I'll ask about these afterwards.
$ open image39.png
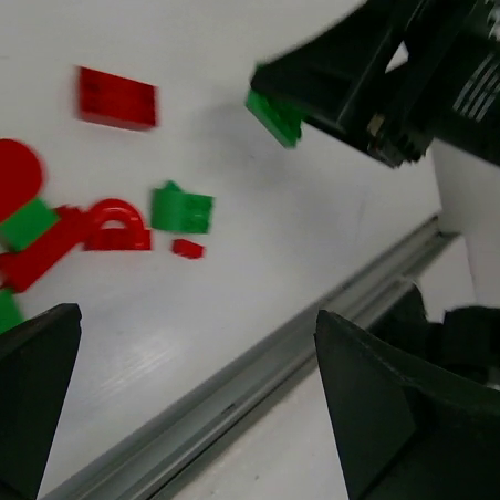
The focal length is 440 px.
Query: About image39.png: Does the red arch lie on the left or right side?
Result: left
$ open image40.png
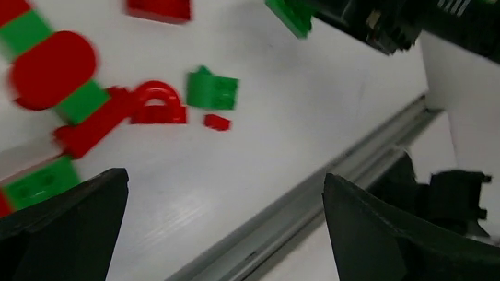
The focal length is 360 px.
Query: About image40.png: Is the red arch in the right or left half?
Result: left
